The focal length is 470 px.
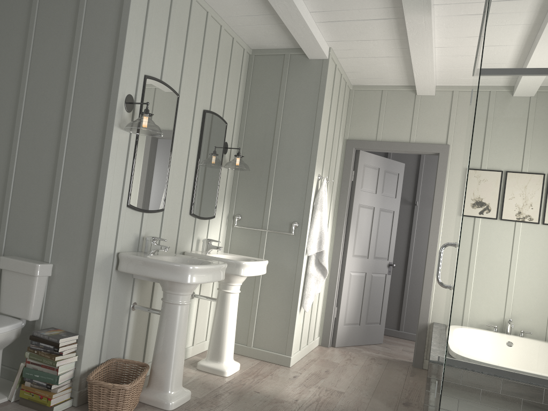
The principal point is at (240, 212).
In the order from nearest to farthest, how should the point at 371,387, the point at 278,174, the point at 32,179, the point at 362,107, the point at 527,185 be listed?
1. the point at 527,185
2. the point at 32,179
3. the point at 371,387
4. the point at 278,174
5. the point at 362,107

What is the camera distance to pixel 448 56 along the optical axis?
397 cm

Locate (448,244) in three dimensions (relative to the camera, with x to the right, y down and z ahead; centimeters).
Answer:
(100, 15, 229)

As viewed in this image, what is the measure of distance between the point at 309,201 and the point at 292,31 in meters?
1.38

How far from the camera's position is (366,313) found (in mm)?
5258

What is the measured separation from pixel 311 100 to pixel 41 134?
2.26 meters

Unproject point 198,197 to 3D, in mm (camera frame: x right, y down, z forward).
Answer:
(-339, -125, 3764)

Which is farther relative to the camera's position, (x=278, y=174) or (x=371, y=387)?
(x=278, y=174)

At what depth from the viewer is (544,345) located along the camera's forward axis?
1.79 m

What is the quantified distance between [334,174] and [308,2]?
1.88 meters

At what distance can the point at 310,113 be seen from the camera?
4.15 meters

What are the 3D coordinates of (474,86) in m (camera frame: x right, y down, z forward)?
(1.16, -0.63, 2.35)

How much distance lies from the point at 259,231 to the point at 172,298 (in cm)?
149

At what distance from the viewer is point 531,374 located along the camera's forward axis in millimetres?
1801

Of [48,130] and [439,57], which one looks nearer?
[48,130]

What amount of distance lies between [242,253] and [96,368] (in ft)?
6.02

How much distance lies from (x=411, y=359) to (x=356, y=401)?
5.68ft

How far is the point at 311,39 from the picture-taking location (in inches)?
147

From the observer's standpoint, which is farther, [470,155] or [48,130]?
[48,130]

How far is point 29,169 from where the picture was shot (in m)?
3.01

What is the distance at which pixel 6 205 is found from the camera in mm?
3048

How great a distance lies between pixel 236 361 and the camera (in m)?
4.02

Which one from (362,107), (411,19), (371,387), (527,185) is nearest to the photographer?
(527,185)
